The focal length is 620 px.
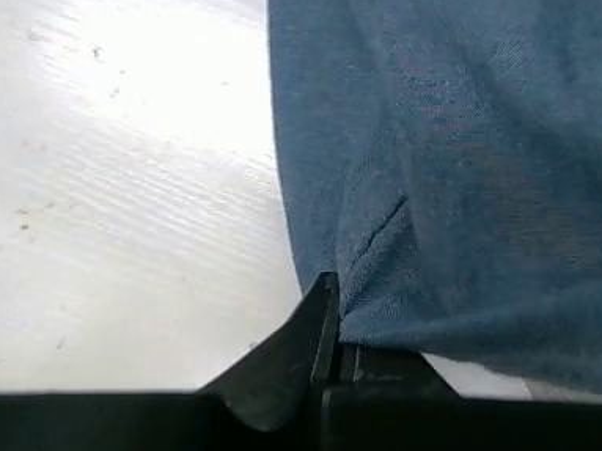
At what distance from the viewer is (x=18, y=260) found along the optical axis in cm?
25.0

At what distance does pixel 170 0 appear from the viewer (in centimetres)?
24.0

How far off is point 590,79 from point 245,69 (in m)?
0.126

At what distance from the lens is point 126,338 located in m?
0.250

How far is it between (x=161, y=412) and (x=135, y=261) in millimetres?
220

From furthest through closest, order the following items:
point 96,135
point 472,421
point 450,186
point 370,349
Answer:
point 96,135 > point 450,186 > point 370,349 > point 472,421

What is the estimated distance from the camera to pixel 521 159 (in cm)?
19.9

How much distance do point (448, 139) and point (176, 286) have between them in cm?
12.0

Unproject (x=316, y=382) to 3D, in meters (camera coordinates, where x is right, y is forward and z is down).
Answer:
(0.002, 0.084, 0.021)

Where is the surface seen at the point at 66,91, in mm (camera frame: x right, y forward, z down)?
(-88, 245, -51)

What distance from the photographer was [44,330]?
0.826ft

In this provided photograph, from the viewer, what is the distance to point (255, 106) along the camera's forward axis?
0.790 ft

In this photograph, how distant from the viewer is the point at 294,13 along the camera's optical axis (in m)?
0.224

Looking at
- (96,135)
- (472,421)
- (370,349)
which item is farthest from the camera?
(96,135)

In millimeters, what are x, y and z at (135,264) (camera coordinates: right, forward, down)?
(-63, 248, 15)

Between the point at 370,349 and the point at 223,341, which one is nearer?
the point at 370,349

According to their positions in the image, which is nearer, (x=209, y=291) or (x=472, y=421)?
(x=472, y=421)

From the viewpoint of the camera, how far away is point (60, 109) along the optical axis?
0.246 meters

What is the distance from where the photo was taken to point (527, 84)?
0.666ft

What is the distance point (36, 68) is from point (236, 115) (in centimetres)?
7.7

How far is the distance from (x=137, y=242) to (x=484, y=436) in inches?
8.96

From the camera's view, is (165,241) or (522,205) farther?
(165,241)

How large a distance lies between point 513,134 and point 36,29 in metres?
0.181
